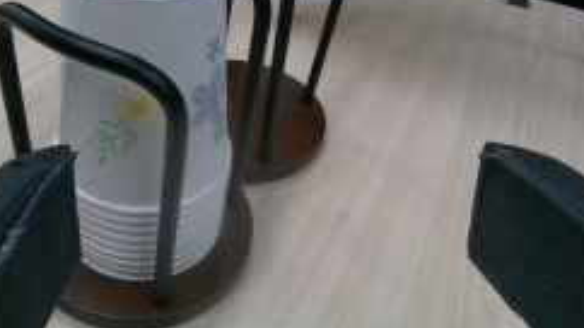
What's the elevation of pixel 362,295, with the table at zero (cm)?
around 0.0 cm

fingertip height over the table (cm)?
around 12.5 cm

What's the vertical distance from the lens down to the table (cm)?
around 20.4 cm

